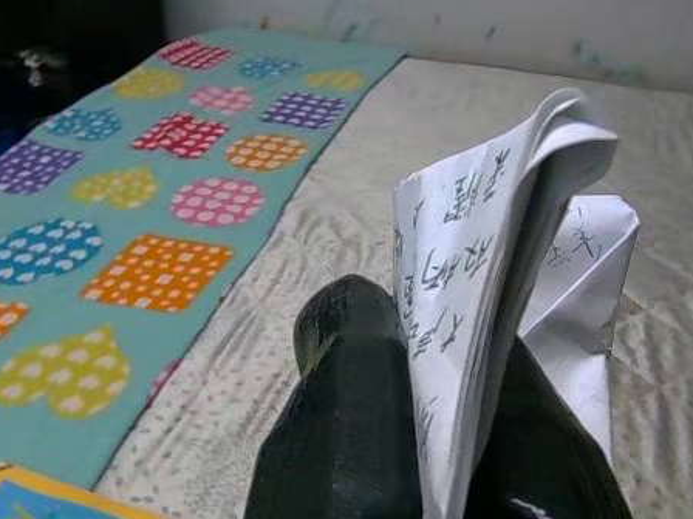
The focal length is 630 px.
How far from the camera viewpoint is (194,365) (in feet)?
2.008

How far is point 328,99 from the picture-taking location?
1.174 m

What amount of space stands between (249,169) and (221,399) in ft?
1.510

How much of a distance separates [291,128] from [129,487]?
0.697 meters

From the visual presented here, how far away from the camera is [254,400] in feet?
1.889

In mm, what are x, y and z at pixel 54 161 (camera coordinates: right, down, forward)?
(-436, -146, 956)

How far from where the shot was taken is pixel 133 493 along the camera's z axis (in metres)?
0.496

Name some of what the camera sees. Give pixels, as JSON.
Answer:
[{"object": "folded paper scrap", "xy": [489, 277]}]

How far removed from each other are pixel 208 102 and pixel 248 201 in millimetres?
347

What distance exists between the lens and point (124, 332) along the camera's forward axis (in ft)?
2.138

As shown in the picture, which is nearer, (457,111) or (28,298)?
(28,298)

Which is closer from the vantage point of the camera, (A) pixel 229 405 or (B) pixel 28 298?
(A) pixel 229 405

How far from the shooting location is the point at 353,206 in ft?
2.863

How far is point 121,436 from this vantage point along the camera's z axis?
538mm

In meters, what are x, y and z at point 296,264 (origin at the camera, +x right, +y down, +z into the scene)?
(-0.059, 0.007, 0.756)

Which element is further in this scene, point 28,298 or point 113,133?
point 113,133

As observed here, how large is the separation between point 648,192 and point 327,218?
0.479 metres

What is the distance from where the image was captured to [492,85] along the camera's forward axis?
4.175 feet
